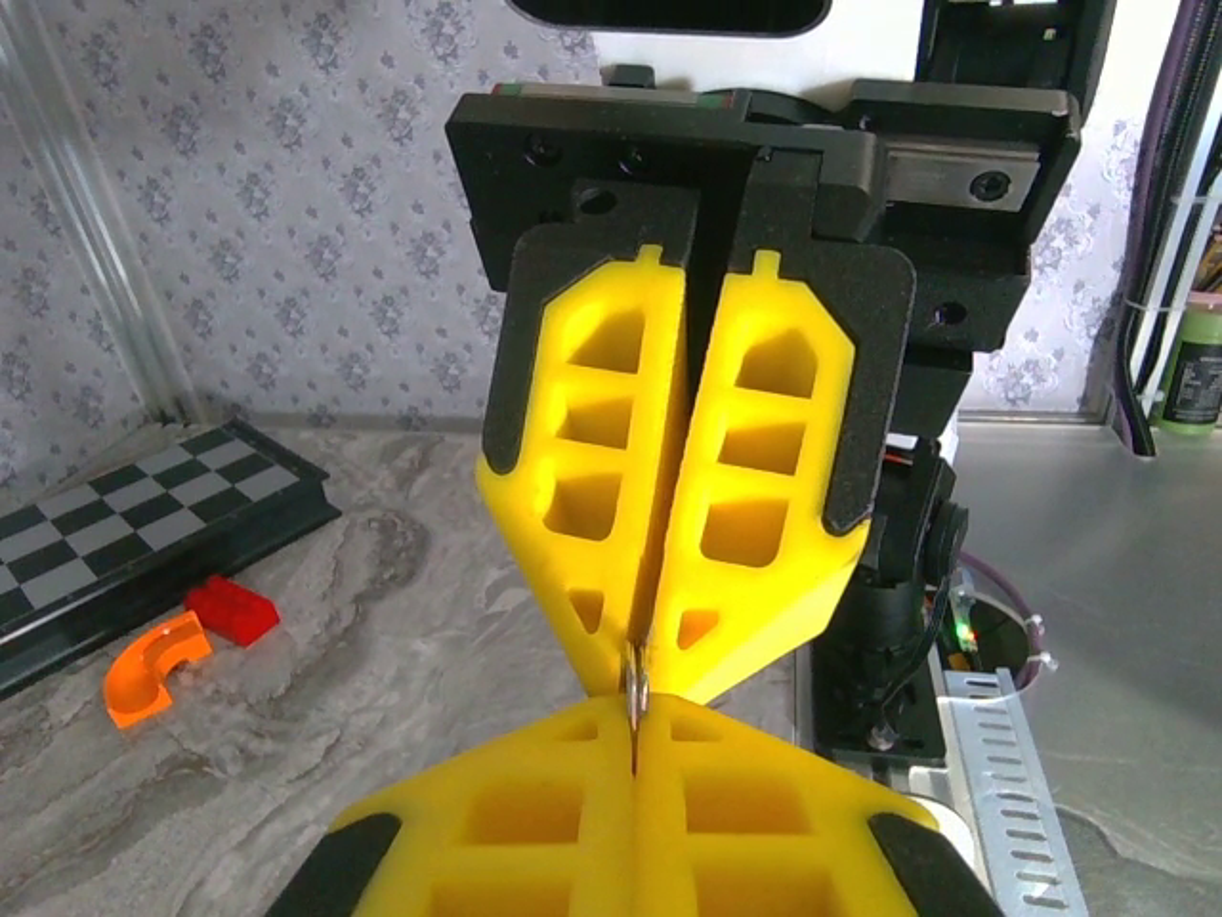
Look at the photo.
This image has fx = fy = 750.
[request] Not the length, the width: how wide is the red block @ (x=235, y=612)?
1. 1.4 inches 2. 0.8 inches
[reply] 1
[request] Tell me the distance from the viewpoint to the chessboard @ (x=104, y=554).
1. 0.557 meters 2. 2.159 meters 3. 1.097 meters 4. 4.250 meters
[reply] 1
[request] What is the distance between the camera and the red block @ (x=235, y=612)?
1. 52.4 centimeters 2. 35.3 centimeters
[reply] 1
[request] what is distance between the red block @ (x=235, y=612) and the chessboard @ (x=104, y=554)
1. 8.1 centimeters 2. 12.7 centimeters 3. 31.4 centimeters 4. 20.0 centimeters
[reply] 2
